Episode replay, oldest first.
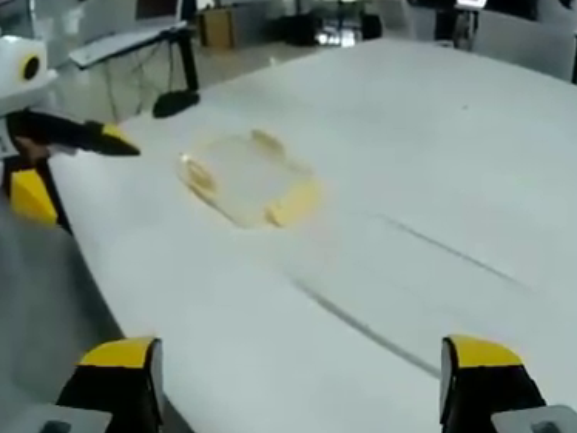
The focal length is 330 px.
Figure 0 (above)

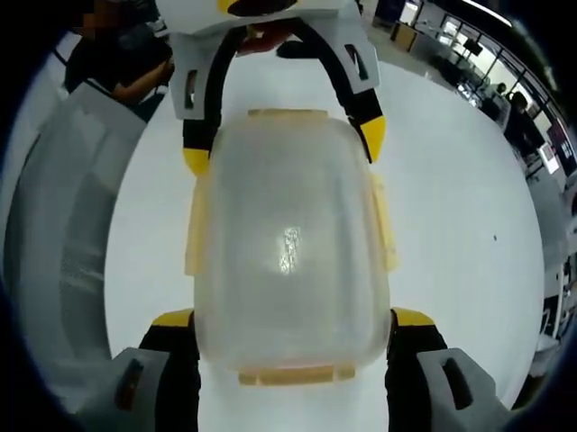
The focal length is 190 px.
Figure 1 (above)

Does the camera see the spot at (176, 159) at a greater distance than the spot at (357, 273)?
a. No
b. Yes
b
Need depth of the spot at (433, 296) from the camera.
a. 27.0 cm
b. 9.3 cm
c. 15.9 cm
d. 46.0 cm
c
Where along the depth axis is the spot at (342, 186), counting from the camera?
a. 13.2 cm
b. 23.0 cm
a
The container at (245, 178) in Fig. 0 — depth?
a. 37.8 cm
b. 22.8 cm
a
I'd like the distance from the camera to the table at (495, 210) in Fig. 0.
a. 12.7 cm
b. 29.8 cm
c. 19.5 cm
b
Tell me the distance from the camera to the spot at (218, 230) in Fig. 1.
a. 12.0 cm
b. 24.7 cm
a
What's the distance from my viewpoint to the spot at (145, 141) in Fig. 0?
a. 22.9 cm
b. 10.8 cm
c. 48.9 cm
c
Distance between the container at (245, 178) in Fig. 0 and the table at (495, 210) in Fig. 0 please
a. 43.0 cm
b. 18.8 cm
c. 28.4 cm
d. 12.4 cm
c
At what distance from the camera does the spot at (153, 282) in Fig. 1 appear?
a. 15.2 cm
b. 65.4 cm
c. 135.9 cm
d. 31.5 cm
a
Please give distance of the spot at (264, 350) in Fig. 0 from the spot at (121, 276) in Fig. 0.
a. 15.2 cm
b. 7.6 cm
a
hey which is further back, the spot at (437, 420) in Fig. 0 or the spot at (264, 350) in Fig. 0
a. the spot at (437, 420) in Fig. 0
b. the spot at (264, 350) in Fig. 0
b
